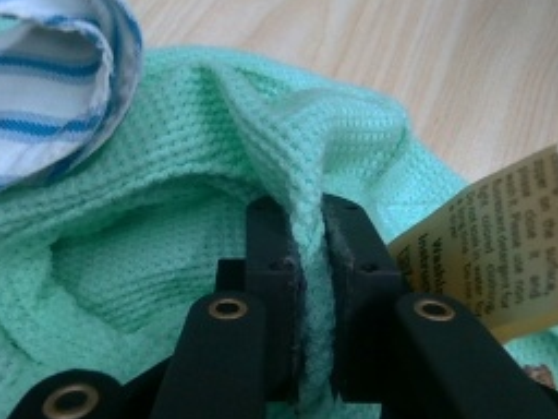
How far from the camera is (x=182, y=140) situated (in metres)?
0.095

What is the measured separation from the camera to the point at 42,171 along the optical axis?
9.2 centimetres

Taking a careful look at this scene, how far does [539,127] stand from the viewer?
5.99 inches

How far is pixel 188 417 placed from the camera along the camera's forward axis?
50 millimetres

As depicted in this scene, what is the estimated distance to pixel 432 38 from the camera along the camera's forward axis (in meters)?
0.162

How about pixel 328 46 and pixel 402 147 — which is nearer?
pixel 402 147

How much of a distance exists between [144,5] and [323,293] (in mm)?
118

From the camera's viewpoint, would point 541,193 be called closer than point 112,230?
Yes

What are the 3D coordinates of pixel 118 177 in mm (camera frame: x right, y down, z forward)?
(-32, -6, 93)

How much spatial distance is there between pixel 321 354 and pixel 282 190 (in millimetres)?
31

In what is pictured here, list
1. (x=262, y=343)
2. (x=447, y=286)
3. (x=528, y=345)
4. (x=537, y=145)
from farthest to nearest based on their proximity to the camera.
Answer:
(x=537, y=145) → (x=528, y=345) → (x=447, y=286) → (x=262, y=343)

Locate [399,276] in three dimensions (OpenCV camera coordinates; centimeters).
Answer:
(1.9, 1.0, 7.5)

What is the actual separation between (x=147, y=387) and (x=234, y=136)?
53mm

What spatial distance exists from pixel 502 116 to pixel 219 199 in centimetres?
10.1

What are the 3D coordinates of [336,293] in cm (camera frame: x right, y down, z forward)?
(1.0, 1.5, 8.3)

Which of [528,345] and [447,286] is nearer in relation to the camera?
[447,286]

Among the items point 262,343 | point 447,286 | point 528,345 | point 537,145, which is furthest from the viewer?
point 537,145

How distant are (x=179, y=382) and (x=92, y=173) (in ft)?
0.173

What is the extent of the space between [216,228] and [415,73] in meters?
0.093

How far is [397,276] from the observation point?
0.245 feet

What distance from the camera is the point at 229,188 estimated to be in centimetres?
10.0

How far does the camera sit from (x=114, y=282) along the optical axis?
0.318ft

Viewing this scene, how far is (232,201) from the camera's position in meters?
0.102
